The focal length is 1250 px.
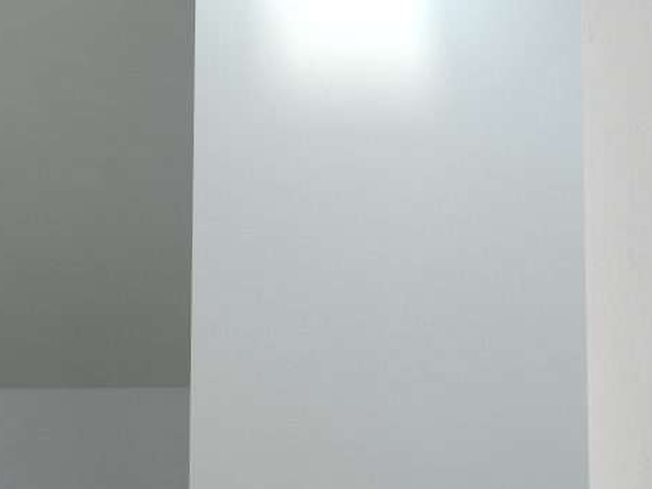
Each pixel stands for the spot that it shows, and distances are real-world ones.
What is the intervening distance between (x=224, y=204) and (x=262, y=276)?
31 centimetres

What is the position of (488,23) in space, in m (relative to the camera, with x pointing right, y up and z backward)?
(0.65, 0.88, -4.93)

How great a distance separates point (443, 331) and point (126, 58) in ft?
10.2

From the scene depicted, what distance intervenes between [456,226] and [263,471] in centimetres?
119

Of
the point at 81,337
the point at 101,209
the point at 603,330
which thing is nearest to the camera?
the point at 603,330

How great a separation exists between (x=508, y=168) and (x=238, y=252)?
111 centimetres

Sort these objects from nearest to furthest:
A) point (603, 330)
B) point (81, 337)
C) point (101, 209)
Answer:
point (603, 330) < point (101, 209) < point (81, 337)

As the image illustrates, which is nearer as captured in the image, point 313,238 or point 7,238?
point 313,238

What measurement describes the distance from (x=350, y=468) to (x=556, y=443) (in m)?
0.81

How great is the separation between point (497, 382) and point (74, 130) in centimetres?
367

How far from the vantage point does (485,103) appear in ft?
16.1

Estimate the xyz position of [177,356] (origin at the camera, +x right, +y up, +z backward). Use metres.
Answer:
(-1.11, -0.84, -9.47)

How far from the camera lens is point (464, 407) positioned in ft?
15.9

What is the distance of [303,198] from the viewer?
4.83 m

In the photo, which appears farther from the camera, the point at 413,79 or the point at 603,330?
the point at 413,79

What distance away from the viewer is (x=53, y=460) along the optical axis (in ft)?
31.7

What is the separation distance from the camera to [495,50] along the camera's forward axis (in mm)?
4930

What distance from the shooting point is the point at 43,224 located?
323 inches

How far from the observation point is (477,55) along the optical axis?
16.2ft

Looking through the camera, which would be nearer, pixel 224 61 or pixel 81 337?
pixel 224 61

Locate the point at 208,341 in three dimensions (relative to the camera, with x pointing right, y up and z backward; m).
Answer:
(-0.44, -0.36, -4.76)

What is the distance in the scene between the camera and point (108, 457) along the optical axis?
31.9 feet

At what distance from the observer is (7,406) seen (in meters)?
9.66
